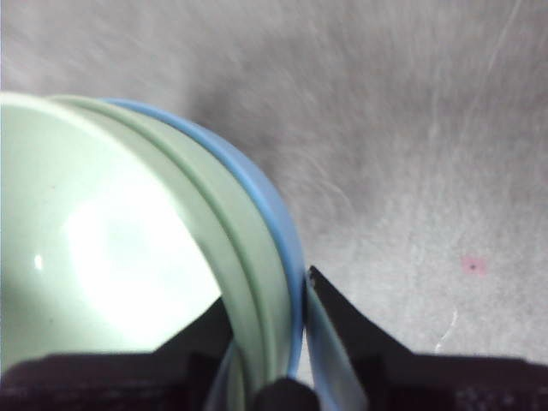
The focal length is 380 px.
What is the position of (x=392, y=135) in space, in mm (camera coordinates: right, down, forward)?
(58, -35, 199)

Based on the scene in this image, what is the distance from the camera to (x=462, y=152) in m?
0.188

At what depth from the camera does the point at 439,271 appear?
194 mm

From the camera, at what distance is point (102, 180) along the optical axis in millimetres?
154

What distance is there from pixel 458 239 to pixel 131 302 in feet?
0.510

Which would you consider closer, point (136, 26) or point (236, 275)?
point (236, 275)

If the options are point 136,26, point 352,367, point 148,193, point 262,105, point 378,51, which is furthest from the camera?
point 136,26

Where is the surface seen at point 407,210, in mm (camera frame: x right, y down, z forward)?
(65, 3, 198)

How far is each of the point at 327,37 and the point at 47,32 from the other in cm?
21.4

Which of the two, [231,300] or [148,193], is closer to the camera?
[231,300]

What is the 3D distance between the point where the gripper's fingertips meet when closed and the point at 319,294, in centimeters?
2.8

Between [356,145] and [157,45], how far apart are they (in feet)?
0.478

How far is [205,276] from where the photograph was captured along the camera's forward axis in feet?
0.513

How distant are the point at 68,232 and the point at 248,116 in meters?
0.114

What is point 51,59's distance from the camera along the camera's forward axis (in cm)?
28.3

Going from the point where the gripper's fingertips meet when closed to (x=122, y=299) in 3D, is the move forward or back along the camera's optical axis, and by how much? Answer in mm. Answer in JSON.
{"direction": "forward", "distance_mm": 35}

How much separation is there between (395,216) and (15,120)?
0.167 meters

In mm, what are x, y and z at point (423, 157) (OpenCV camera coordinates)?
(72, -24, 194)

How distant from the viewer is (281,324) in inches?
4.13

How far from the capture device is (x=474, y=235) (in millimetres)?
188

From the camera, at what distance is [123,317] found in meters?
0.169

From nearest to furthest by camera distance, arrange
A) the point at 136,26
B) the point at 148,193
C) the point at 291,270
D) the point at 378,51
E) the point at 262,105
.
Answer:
the point at 291,270 < the point at 148,193 < the point at 378,51 < the point at 262,105 < the point at 136,26

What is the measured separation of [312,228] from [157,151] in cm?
13.0

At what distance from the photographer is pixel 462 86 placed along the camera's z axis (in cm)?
18.7

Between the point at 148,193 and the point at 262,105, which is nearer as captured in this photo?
the point at 148,193

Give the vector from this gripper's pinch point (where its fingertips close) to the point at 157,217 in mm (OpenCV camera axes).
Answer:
(-50, -20, 25)

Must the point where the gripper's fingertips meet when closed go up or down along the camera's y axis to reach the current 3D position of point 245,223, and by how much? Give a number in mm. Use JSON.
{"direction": "up", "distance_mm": 21}
